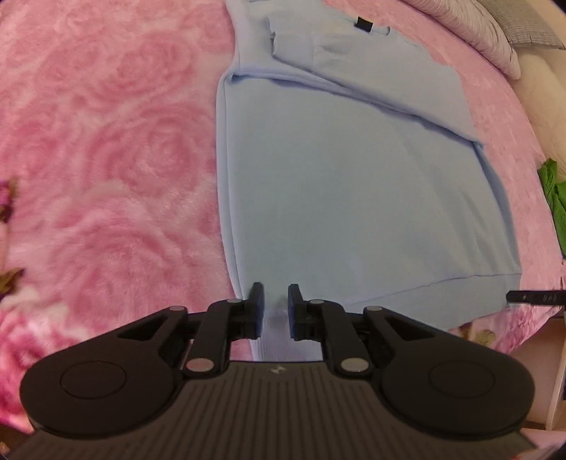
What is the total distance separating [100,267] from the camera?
0.144 meters

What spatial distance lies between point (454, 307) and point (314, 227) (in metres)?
0.180

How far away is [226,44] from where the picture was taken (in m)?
0.237

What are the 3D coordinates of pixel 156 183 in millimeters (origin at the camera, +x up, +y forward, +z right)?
(40, 180, -91)

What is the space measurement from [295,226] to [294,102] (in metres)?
0.121

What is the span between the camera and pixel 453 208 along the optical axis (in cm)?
26.9

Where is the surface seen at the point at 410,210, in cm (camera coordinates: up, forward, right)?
(2.7, 24.1, 12.8)

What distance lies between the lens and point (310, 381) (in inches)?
2.29

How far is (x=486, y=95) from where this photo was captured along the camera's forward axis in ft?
1.507

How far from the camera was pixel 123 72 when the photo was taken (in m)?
0.189

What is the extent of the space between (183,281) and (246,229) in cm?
5.6

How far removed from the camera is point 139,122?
0.187 metres

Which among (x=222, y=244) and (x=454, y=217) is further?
(x=454, y=217)

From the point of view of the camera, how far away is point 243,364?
2.51 inches

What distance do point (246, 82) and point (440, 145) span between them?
0.261 meters

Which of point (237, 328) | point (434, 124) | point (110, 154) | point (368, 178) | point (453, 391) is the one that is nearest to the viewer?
point (453, 391)

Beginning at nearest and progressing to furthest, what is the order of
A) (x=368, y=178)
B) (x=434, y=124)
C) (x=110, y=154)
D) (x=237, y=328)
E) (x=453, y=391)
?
1. (x=453, y=391)
2. (x=237, y=328)
3. (x=110, y=154)
4. (x=368, y=178)
5. (x=434, y=124)

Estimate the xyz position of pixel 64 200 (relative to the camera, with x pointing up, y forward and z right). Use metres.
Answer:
(0.027, 0.147, -0.156)

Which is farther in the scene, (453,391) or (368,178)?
(368,178)

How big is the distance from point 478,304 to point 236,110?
0.332 m

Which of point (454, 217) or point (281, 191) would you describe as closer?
point (281, 191)

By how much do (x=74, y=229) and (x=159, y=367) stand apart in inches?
5.74

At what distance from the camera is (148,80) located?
0.198 meters
